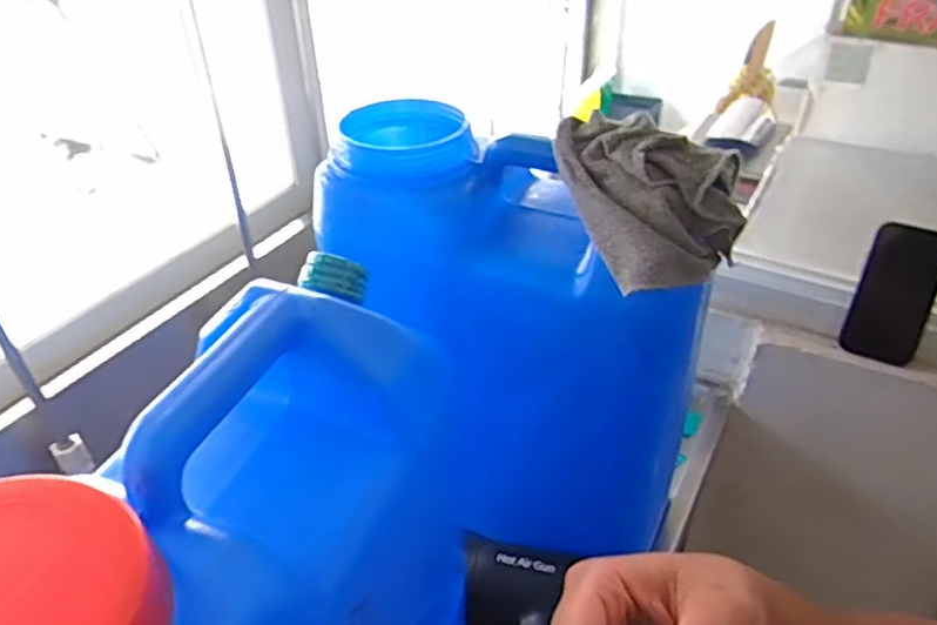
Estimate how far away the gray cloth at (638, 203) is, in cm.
51.0
